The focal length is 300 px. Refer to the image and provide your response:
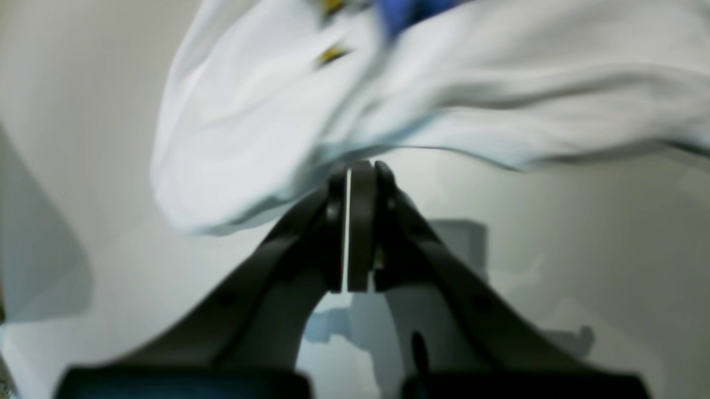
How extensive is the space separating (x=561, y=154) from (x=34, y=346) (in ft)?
1.50

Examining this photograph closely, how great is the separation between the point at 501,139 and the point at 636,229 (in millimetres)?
80

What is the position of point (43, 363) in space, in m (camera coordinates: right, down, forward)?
(-0.295, 0.150, 0.272)

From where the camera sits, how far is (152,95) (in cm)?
23.3

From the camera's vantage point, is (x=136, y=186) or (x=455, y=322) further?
(x=136, y=186)

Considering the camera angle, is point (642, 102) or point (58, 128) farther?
point (58, 128)

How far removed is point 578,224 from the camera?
0.16 m

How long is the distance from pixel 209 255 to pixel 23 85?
10.30 inches

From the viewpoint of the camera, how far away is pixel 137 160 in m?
0.24

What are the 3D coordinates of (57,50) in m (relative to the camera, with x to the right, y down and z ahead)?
(-0.271, -0.137, 0.263)

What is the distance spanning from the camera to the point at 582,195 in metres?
0.16

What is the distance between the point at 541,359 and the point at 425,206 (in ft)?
0.42

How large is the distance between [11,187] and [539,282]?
1.479ft

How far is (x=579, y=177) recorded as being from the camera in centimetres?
15.7

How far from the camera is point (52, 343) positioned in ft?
0.88

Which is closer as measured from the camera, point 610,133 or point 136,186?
point 610,133

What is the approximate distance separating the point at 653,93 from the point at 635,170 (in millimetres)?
38

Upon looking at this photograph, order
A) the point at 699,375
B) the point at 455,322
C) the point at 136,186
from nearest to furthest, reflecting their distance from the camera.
the point at 455,322 < the point at 699,375 < the point at 136,186

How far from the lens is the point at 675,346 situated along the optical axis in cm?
14.6

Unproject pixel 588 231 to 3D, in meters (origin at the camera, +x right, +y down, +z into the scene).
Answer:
(0.119, 0.015, 0.156)

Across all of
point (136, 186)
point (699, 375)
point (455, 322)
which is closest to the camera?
point (455, 322)

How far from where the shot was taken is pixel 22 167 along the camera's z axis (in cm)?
27.6

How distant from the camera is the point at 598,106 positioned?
6.01 inches
